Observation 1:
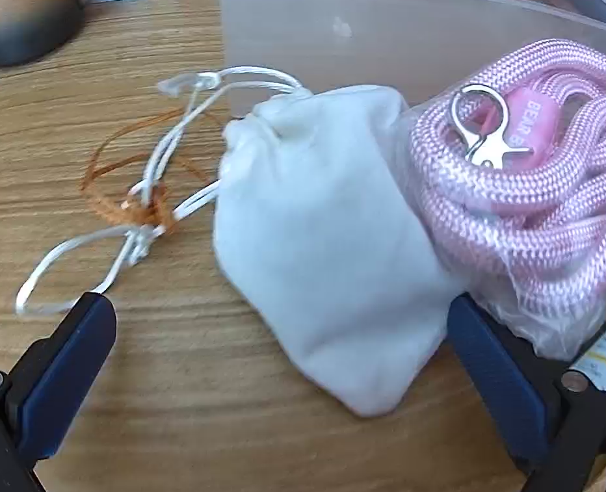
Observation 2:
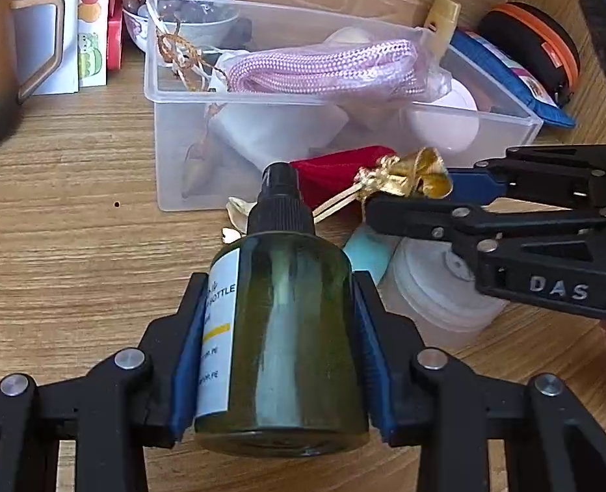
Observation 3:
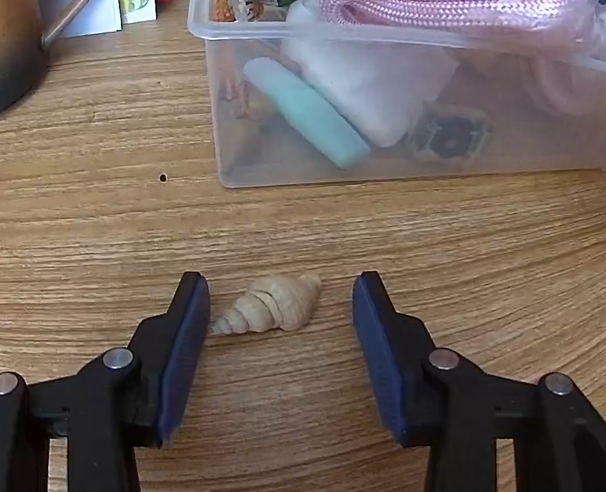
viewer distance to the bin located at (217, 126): 12 cm
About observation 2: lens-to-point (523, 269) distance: 11 cm
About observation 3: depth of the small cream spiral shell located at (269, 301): 13 cm
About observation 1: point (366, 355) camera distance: 11 cm
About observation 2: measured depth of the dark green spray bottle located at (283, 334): 9 cm
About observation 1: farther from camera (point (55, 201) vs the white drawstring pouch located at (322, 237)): point (55, 201)
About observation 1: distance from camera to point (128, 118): 17 cm
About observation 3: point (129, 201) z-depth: 15 cm
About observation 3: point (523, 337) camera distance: 14 cm
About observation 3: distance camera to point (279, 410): 12 cm
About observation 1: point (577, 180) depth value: 10 cm
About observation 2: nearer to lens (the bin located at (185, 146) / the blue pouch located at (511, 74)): the bin
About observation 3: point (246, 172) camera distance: 15 cm
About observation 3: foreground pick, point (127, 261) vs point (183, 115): point (127, 261)
